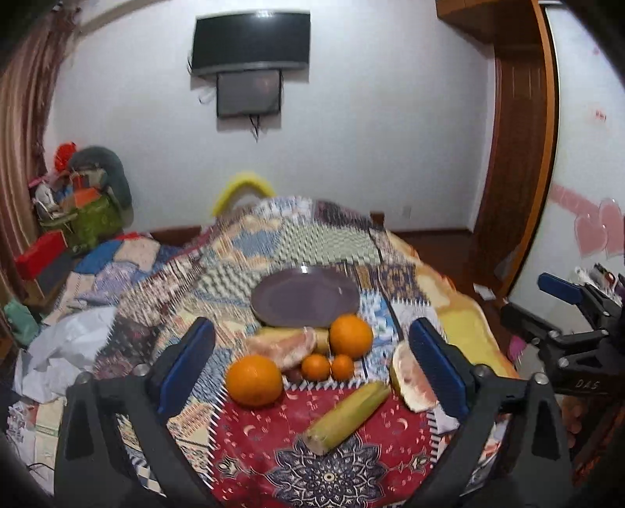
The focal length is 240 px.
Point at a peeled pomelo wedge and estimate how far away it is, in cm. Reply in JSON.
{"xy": [409, 380], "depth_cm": 25.0}
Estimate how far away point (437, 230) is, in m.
2.049
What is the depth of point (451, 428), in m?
0.191
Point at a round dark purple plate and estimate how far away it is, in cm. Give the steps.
Position in the image: (298, 297)
Edge pixels: (251, 296), (359, 297)
Span in pixels = √((359 − 251)² + (297 − 296)²) = 108 px
Real span ≈ 19.3 cm
Depth = focal length × real span / span in pixels = 240 × 19.3 / 108 = 42.9 cm
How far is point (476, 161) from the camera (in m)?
1.757
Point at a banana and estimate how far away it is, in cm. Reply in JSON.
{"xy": [352, 411], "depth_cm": 20.8}
